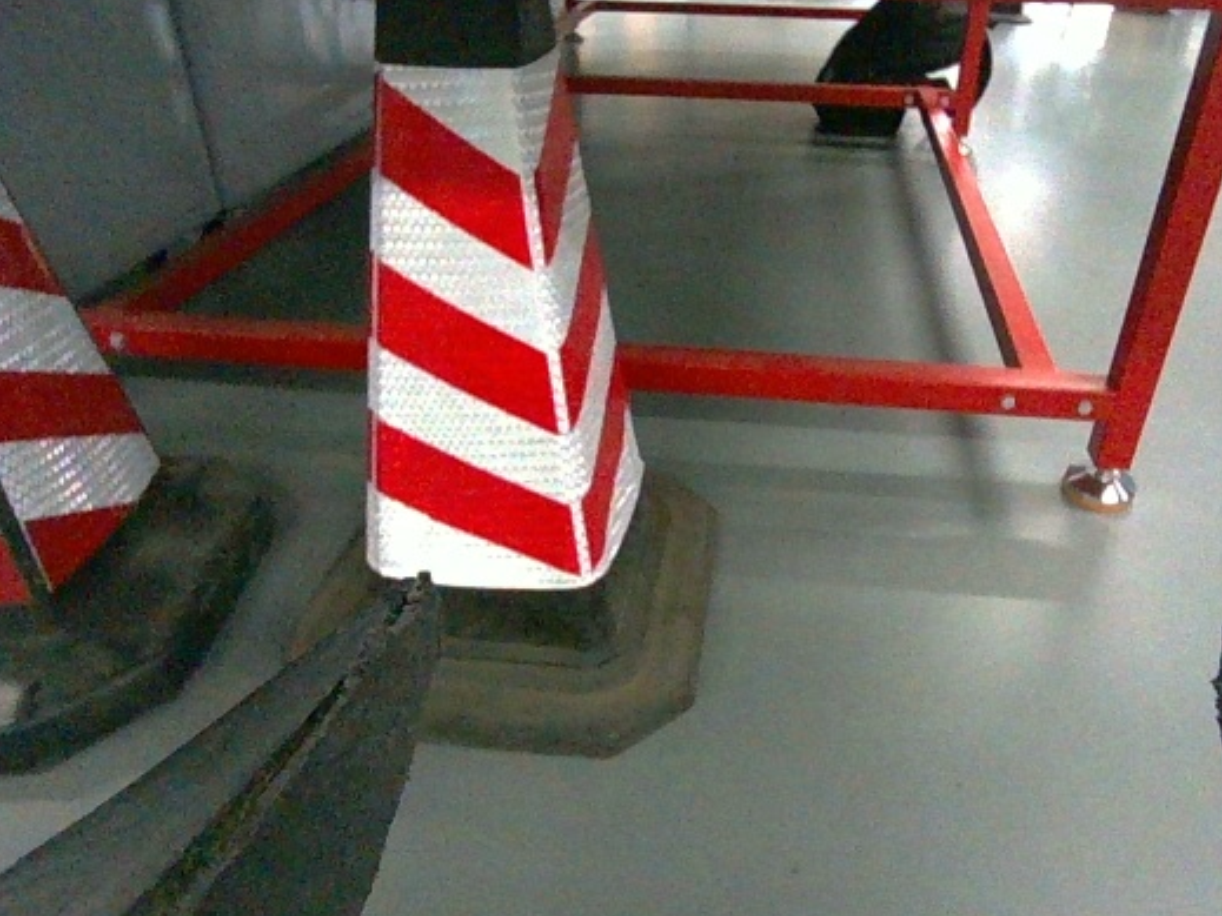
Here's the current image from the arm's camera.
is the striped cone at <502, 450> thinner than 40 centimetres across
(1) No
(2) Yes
(2) Yes
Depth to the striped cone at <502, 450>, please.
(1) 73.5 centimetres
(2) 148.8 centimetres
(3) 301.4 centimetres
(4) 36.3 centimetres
(1) 73.5 centimetres
